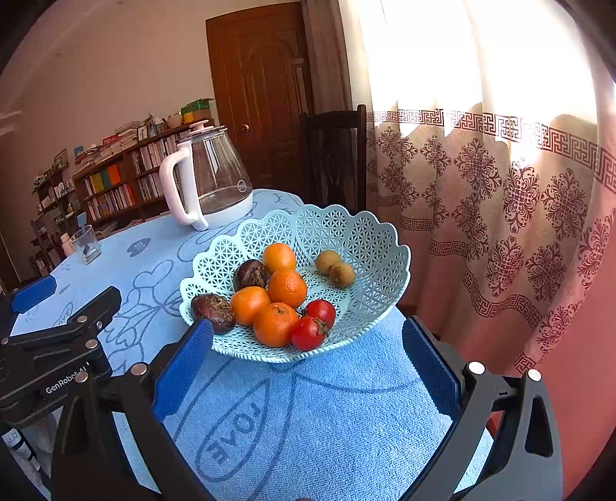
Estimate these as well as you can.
Depth reading at the surface at column 301, row 119? (in cm)
119.9 cm
Depth reading at the terry tablecloth at column 327, row 416? (in cm)
13.3 cm
Depth reading at the scalloped pale-blue plastic lattice basket at column 369, row 246? (in cm)
25.0 cm
Depth reading at the surface at column 225, row 225? (in cm)
43.5 cm
Depth reading at the surface at column 167, row 333? (in cm)
21.6 cm
